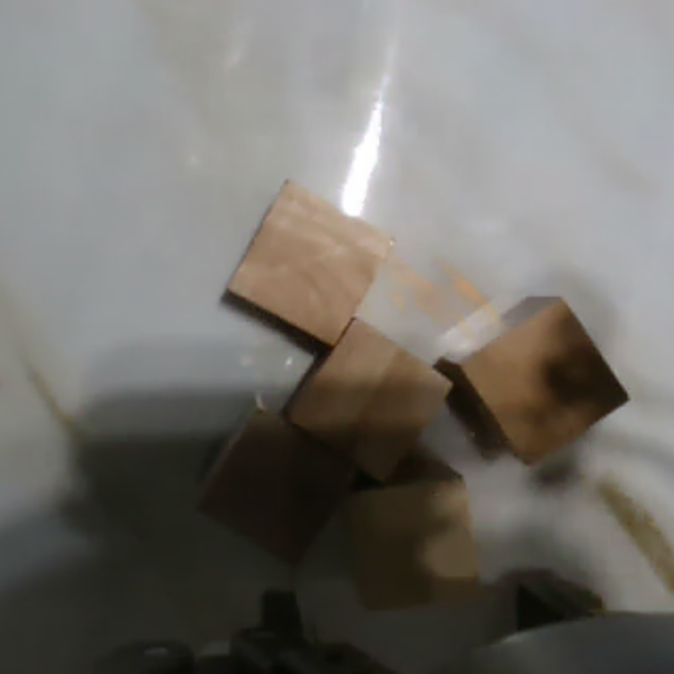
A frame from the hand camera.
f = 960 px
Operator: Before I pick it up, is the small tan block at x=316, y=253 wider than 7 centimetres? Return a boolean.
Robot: False
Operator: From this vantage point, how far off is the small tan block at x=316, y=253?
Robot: 22.7 centimetres
